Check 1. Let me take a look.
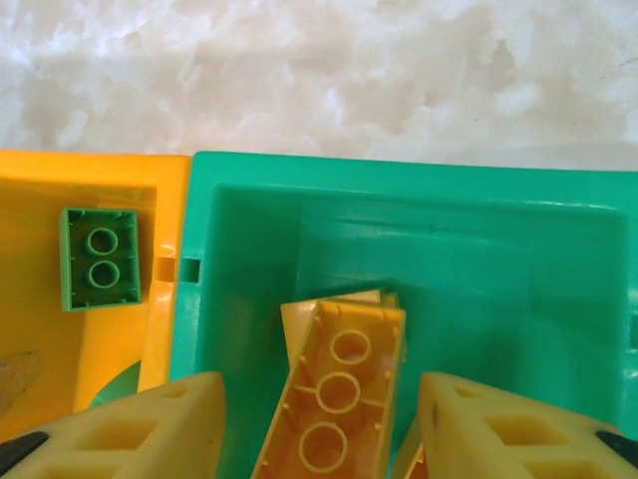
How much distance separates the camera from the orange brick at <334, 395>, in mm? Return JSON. {"value_mm": 116}
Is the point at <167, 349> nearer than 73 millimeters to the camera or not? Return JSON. {"value": false}
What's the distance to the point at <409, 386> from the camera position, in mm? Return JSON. {"value_mm": 168}
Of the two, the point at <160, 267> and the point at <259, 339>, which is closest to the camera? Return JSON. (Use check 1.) {"value": "point at <160, 267>"}
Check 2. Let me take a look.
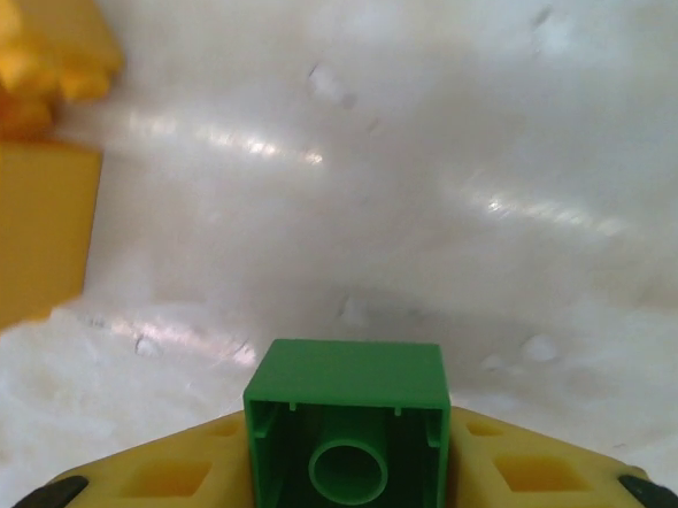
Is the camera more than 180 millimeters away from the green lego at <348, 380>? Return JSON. {"value": false}
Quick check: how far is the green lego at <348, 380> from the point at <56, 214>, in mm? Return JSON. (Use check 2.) {"value_mm": 74}
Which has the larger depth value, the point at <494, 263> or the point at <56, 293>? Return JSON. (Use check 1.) {"value": "point at <56, 293>"}
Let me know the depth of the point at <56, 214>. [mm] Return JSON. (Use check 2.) {"value_mm": 100}
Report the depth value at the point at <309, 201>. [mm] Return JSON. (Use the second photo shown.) {"value_mm": 110}
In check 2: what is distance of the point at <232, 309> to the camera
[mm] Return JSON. {"value_mm": 117}
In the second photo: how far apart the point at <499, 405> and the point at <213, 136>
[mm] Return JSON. {"value_mm": 99}
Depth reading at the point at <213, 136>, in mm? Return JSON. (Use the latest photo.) {"value_mm": 109}
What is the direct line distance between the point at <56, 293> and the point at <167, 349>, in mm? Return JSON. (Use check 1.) {"value_mm": 122}
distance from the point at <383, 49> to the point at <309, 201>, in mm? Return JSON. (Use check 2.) {"value_mm": 39}
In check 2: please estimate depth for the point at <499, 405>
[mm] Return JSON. {"value_mm": 116}
